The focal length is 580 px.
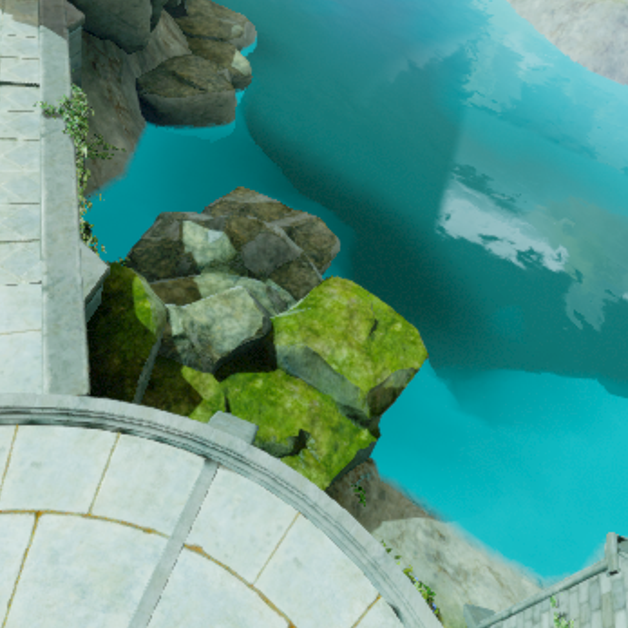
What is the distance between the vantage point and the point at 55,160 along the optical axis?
42.8 feet

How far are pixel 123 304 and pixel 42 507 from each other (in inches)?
178

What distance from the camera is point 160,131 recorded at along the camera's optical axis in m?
22.6

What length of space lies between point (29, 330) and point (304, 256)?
910 cm

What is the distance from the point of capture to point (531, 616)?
11208 mm

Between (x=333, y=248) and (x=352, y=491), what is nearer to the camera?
(x=352, y=491)

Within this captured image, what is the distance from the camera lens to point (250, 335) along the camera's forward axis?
14464 mm

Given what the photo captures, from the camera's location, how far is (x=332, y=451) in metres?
14.1

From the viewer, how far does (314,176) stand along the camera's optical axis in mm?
34958

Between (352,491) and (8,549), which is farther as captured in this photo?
(352,491)

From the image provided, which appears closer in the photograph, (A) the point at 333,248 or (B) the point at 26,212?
(B) the point at 26,212

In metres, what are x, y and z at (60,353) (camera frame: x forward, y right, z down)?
(10.70, -4.23, 0.55)

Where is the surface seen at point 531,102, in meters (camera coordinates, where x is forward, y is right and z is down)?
(36.00, 14.70, -14.31)

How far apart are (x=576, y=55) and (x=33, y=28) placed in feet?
116

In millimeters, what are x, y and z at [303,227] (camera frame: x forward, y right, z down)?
(19622, -318, -3045)

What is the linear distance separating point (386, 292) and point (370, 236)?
3.65 meters

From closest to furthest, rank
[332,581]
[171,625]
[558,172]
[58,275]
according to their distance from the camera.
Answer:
[171,625]
[332,581]
[58,275]
[558,172]

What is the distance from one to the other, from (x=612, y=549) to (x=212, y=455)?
21.5 feet

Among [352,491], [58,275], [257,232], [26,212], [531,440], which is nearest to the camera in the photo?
[58,275]

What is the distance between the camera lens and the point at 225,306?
14.7 meters

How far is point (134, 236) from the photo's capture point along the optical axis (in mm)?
19466

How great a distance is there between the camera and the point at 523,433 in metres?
20.0

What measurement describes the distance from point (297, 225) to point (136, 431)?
34.9 feet
